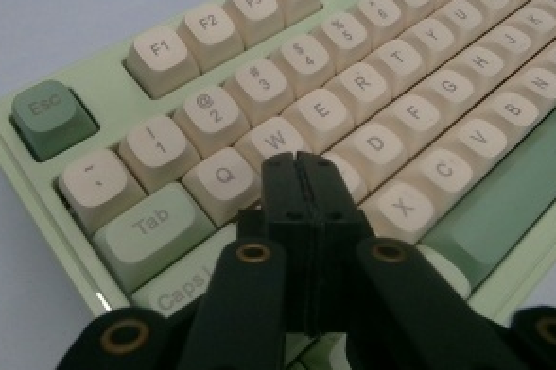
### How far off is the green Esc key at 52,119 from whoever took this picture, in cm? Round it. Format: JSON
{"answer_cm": 11}

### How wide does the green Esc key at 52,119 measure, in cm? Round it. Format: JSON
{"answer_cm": 2}

